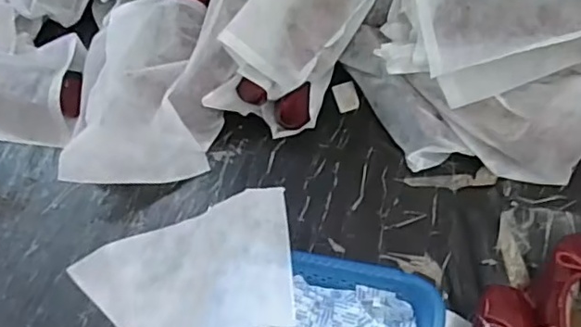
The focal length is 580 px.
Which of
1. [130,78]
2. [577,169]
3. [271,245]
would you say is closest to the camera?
[271,245]

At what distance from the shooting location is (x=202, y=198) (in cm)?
78.7

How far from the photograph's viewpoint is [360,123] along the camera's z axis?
79.9cm

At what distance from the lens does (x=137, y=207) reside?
80.5 cm

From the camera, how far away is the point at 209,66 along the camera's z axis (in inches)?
30.16

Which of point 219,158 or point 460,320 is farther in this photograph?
point 219,158

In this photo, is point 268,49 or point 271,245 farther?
point 268,49

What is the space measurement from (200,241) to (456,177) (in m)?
0.33

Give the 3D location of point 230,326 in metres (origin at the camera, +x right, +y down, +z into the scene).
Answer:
(-0.060, 0.165, 0.597)

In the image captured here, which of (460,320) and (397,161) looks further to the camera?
(397,161)

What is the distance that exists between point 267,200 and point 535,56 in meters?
0.34

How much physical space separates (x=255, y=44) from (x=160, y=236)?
25.9cm

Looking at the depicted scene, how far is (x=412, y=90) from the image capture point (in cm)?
72.4

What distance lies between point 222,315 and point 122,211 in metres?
0.27

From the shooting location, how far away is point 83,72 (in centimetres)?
86.0

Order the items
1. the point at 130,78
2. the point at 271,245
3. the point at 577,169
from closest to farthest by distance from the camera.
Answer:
the point at 271,245 → the point at 577,169 → the point at 130,78

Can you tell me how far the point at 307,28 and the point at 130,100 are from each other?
25.7 centimetres

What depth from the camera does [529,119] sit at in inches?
25.97

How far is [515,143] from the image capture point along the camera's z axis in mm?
672

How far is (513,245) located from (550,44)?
239 mm

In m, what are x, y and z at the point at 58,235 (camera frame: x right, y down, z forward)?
(-0.306, 0.096, 0.799)

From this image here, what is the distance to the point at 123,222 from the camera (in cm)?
79.5

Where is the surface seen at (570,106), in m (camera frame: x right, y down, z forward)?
(0.326, -0.067, 0.651)
